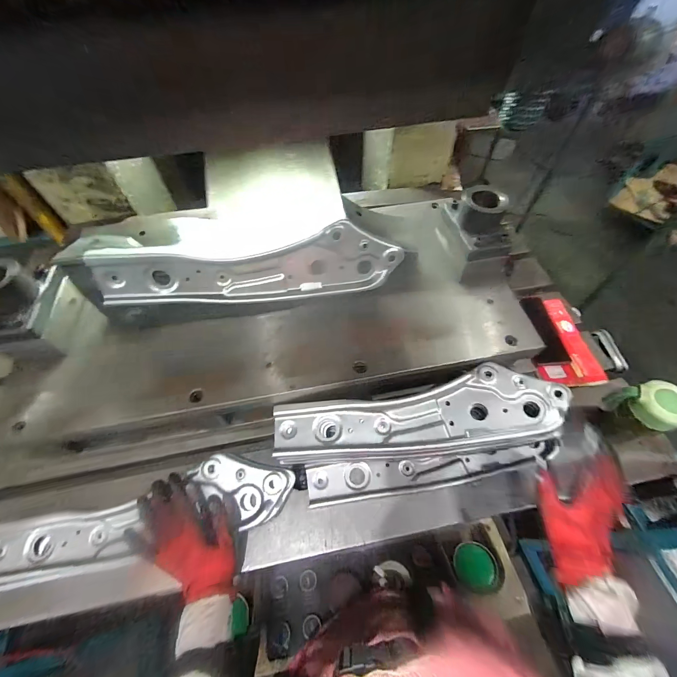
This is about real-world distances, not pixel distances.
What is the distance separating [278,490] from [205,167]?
1090mm

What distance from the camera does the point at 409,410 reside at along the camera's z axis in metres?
0.478

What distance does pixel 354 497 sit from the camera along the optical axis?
49.7 centimetres

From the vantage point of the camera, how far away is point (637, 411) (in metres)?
0.466

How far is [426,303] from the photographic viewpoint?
0.565 meters

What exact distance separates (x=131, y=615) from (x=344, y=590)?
2.968ft

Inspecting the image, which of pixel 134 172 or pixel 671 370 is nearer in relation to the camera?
pixel 134 172

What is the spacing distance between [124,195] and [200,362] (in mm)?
516

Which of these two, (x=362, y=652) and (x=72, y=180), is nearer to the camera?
(x=362, y=652)

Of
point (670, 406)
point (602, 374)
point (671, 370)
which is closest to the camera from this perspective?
point (670, 406)

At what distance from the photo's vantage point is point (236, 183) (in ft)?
3.770

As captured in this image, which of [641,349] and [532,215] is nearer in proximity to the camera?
[641,349]

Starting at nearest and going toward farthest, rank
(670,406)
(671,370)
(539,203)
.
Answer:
(670,406)
(671,370)
(539,203)

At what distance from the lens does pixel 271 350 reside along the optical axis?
0.605 meters

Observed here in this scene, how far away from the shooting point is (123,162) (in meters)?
0.778

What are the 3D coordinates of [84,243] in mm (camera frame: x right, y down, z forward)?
(-362, -135, 449)

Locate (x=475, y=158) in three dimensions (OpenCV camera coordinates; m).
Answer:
(0.912, -1.191, 2.092)

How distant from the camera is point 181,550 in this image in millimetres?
430

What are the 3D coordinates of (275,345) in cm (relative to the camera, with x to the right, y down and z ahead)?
(-12.1, 1.4, 60.8)

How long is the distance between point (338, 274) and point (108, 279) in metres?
0.325

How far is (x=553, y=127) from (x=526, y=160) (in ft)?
0.724

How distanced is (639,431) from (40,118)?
1752mm

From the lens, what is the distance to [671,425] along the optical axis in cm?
44.4
